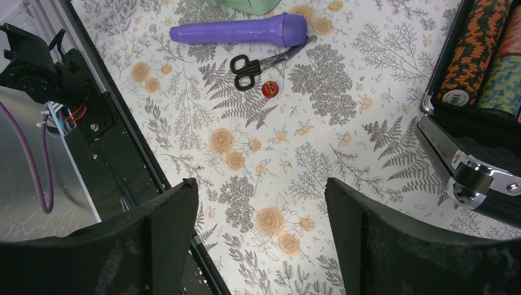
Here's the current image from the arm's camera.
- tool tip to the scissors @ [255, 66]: 0.319 meters.
